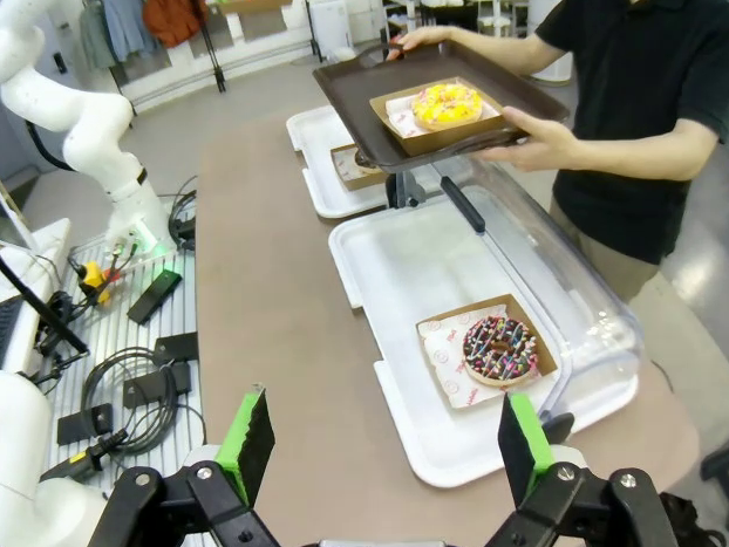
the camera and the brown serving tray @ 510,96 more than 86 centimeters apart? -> no
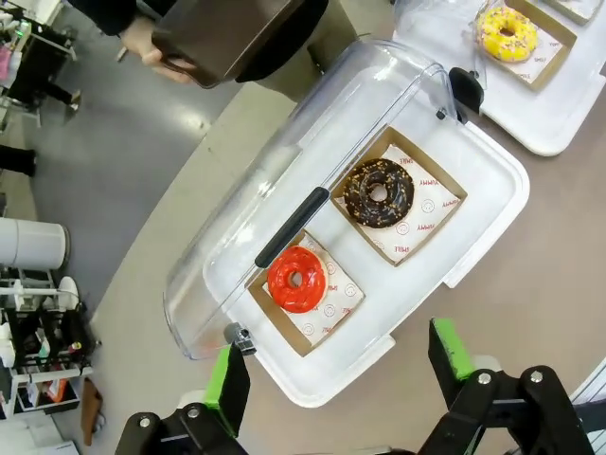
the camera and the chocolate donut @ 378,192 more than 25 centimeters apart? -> yes
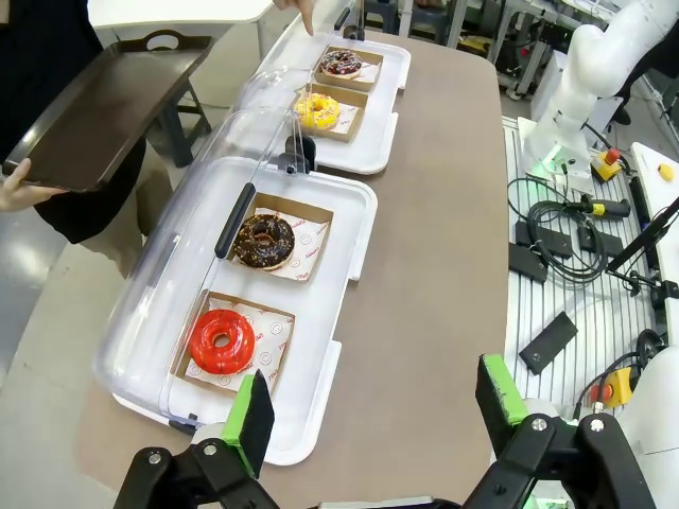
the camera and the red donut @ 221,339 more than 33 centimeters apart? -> yes
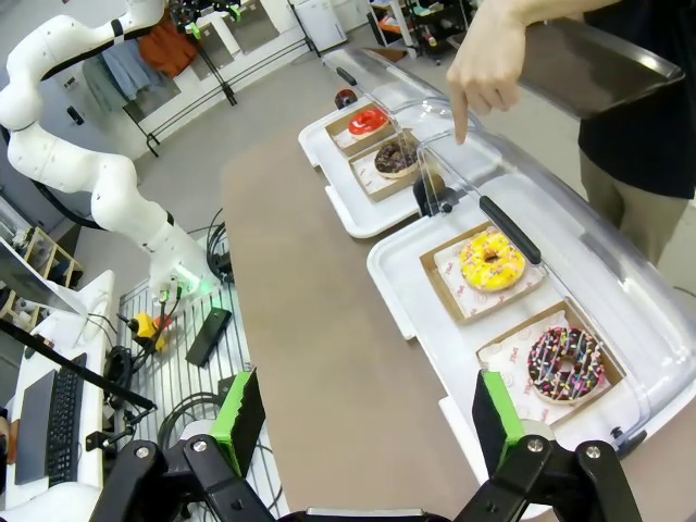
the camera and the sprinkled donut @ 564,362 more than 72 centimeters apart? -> no
